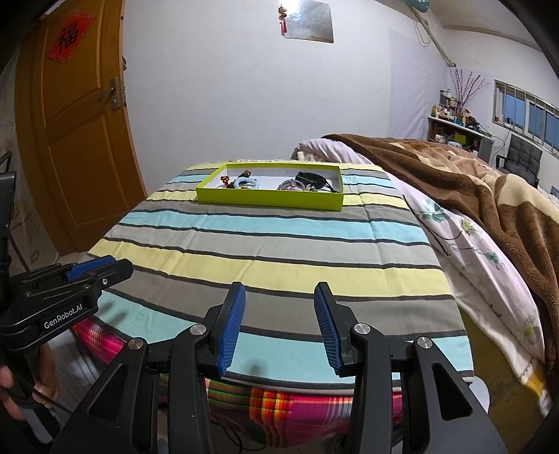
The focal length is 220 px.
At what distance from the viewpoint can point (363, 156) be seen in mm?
683

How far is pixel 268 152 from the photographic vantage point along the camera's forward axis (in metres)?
1.464

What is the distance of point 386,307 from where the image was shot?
19.3 cm

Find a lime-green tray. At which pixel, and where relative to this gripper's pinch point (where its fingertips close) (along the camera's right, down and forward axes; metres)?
[269, 201], offset (-0.016, -0.094, 0.240)

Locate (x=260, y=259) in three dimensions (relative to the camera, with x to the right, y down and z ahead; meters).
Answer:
(-0.022, 0.031, 0.268)

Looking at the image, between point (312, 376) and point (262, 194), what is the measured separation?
11.44 inches

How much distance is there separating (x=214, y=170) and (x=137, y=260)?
37.5 centimetres

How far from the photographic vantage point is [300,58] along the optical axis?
1.116 m

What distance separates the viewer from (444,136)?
1653mm

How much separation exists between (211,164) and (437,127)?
8.028 feet

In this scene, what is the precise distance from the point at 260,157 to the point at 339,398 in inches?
59.60

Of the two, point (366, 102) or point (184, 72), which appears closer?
point (184, 72)

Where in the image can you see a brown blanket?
(472, 182)

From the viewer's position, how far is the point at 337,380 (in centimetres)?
13.6

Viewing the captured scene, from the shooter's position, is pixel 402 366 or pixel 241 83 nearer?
pixel 402 366

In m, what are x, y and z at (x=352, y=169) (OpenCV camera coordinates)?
(0.194, -0.171, 0.521)

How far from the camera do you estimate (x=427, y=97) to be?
1.514 m

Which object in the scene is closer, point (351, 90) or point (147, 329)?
point (147, 329)

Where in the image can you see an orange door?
(73,140)

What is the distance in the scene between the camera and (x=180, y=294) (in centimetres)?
22.1

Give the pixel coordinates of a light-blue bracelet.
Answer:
(246, 182)
